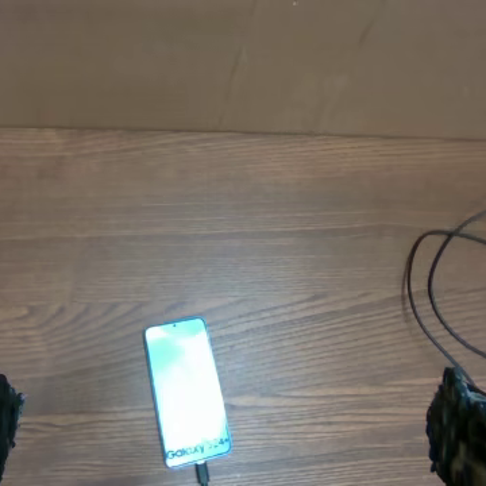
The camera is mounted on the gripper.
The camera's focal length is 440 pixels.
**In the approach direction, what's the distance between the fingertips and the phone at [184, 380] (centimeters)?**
32.0

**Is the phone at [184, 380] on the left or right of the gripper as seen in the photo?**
left

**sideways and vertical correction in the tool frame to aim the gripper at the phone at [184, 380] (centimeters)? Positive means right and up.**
-5.3, -29.7

